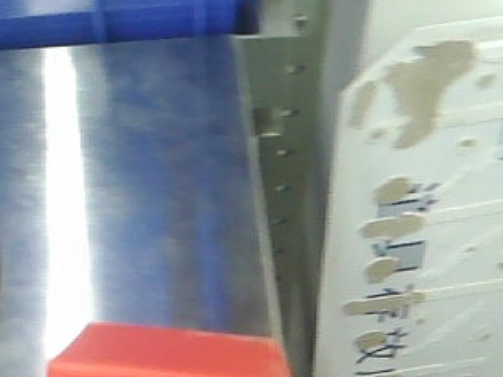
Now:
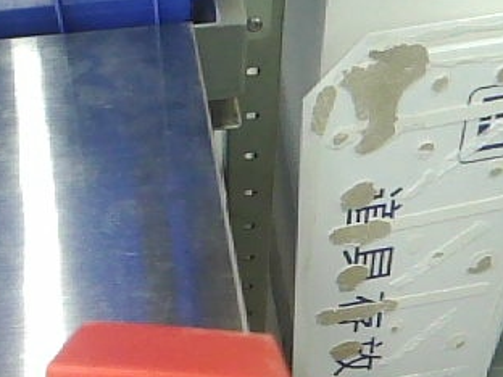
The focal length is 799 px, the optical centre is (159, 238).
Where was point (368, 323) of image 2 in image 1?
[394, 314]
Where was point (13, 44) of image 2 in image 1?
[51, 54]
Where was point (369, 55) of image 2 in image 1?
[414, 50]
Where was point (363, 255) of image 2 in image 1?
[394, 248]
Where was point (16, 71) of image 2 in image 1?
[53, 86]
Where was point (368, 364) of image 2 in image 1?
[391, 354]
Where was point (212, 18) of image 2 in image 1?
[256, 29]
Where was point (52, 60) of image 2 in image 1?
[91, 74]
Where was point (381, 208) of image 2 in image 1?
[415, 203]
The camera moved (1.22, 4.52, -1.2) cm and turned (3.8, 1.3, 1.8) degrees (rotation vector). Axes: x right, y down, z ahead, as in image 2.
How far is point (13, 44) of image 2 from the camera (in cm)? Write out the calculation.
Same point in image 1: (51, 54)
Lens distortion: small
With the camera's turn undone = (51, 54) rotated by (-3.8, -1.3, -1.8) degrees = (29, 112)
Shift in y = 112 − 44 = 68 px
Pixels from centre = 112 − 238 = -126 px
Depth = (focal length × move down − pixels from centre × move ahead) / shift = (799 × 4.52 − (-126) × (-1.2)) / 68 = (3611.48 − 151.2) / 68 = 3460.28 / 68 = 50.9 cm
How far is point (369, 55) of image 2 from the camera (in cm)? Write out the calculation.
Same point in image 1: (414, 50)
Lens distortion: small
With the camera's turn undone = (414, 50) rotated by (-3.8, -1.3, -1.8) degrees = (386, 99)
Shift in y = 99 − 55 = 44 px
Pixels from centre = 99 − 238 = -139 px
Depth = (focal length × move down − pixels from centre × move ahead) / shift = (799 × 4.52 − (-139) × (-1.2)) / 44 = (3611.48 − 166.8) / 44 = 3444.68 / 44 = 78.3 cm
